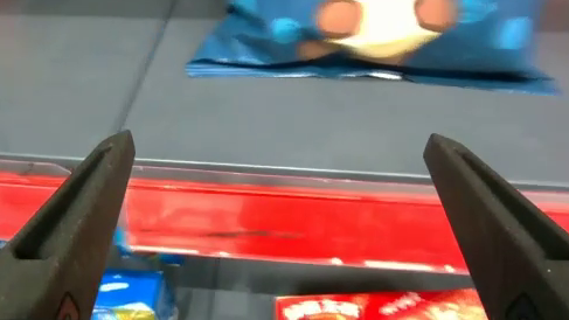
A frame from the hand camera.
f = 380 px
> How far off is the point at column 151, row 214 from the point at column 94, row 34? (Unit: centimeters)
14.5 centimetres or so.
> How far off is the point at column 4, row 168 from the point at column 501, row 165? (Unit: centimeters)
24.3 centimetres or so.
> How far off is the point at column 388, row 60 from the point at column 384, row 250? (Unit: centimeters)
9.9 centimetres or so.
> Can you tell me whether the point at column 384, row 250 or the point at column 94, row 34 is closer to the camera?
The point at column 384, row 250 is the nearer one.
